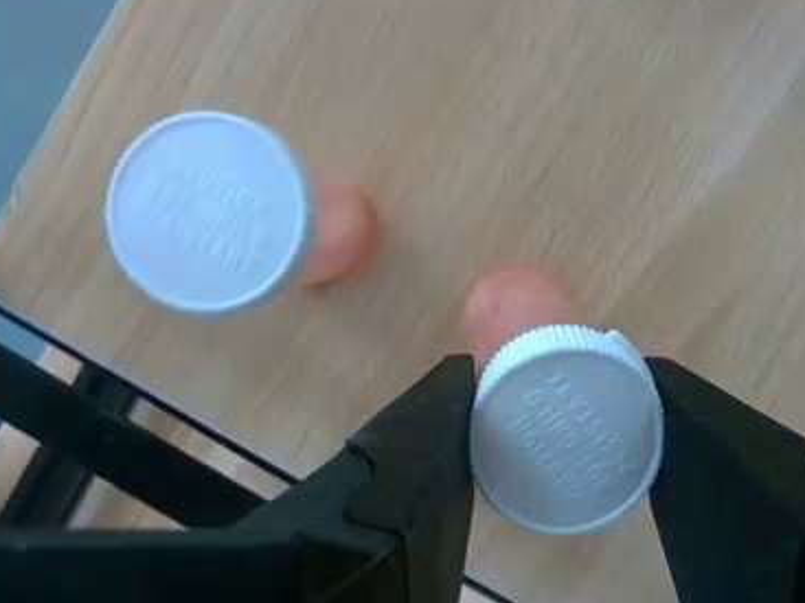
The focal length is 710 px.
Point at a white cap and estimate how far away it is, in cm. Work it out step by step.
Location: (209, 187)
Opposite edges: (106, 212), (310, 212)
Span in the image = 310 - 106 = 204 px
True span ≈ 2.7 cm
Distance from the camera = focal length × true span / span in the image = 710 × 2.7 / 204 = 9.4 cm
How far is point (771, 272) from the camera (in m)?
0.150
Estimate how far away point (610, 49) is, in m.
0.149
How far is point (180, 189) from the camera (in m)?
0.091
